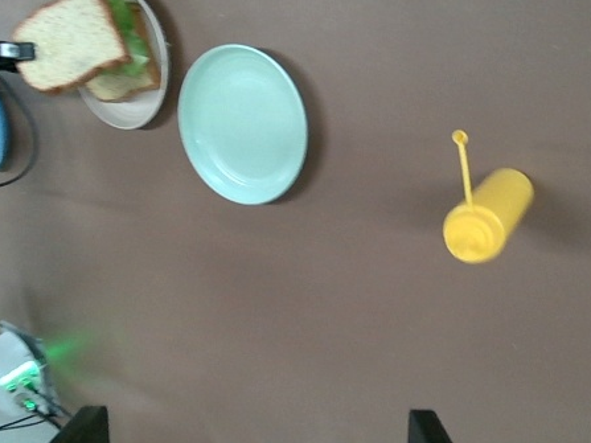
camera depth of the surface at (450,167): 0.541 m.
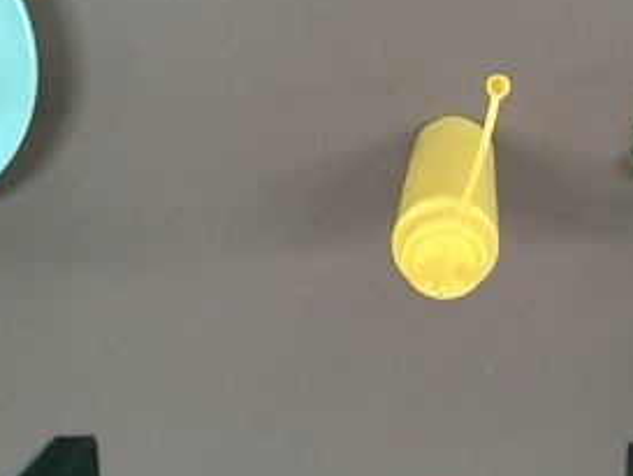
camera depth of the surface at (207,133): 0.547 m.
